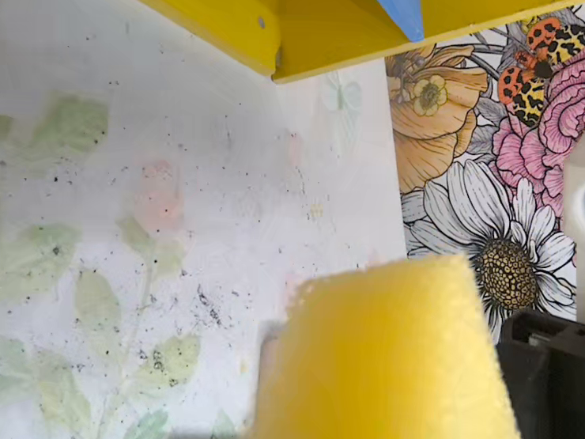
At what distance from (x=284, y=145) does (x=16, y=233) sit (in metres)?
0.252

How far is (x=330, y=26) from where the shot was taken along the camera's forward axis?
464mm

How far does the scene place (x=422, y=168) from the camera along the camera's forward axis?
81.8 centimetres

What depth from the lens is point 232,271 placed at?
40.7cm

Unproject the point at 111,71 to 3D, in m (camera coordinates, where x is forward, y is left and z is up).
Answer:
(0.342, 0.099, 0.080)

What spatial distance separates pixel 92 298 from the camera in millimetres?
308

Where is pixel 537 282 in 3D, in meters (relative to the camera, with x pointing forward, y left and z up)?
(0.718, -0.355, -0.086)

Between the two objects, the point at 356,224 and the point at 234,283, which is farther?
the point at 356,224

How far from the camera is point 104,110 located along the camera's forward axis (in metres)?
0.334

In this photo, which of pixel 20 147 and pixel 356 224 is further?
pixel 356 224

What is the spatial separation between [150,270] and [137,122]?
83 mm

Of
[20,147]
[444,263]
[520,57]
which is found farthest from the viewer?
[520,57]

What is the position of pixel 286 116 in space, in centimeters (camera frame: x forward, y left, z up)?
(50.5, 0.1, 8.8)

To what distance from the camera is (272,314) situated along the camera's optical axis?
0.440 meters

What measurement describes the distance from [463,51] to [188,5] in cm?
53.2

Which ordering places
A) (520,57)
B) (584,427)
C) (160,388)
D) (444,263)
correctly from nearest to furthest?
(444,263), (584,427), (160,388), (520,57)

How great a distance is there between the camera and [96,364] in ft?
1.000

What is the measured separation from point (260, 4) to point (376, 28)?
0.100 m

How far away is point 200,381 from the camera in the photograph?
1.196 ft

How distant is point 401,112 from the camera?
0.841 m

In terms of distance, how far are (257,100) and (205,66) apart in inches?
2.48

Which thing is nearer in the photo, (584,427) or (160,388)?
(584,427)

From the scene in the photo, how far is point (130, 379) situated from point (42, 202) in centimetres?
9.9
